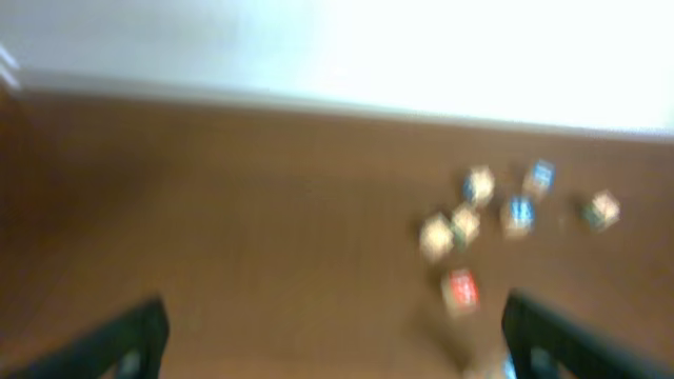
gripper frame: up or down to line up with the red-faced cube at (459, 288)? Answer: down
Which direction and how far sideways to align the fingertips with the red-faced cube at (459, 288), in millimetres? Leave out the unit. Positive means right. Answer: 148
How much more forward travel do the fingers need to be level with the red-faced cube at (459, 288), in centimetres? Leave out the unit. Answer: 25.0
